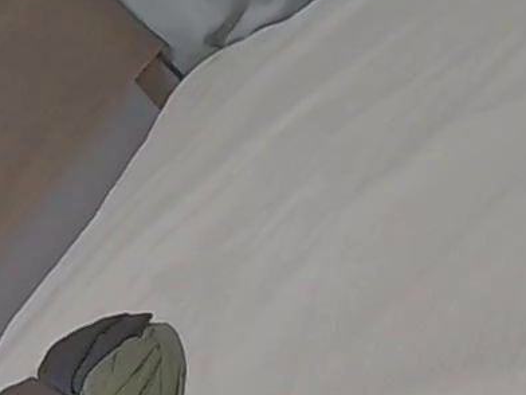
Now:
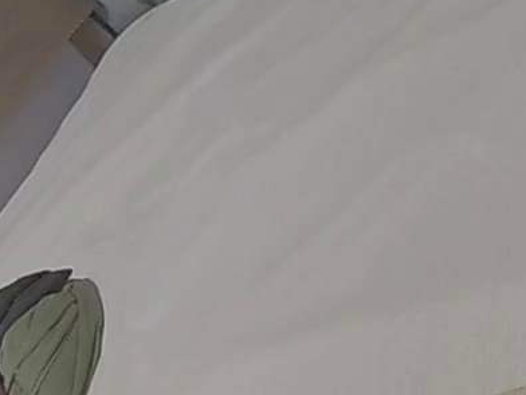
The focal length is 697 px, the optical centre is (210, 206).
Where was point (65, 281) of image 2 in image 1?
[145, 325]
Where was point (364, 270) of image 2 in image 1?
[460, 328]
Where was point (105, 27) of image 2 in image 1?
[171, 69]
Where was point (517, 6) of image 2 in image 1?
out of view
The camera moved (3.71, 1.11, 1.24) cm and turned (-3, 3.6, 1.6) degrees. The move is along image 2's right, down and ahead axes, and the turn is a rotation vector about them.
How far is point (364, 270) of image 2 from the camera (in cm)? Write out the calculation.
Match in image 1: (460, 328)
Lens distortion: too large to triangulate
Estimated depth ≈ 41.0 cm
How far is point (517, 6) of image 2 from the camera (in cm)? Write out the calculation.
Match in image 1: out of view, so can't triangulate
Estimated depth ≈ 49.5 cm
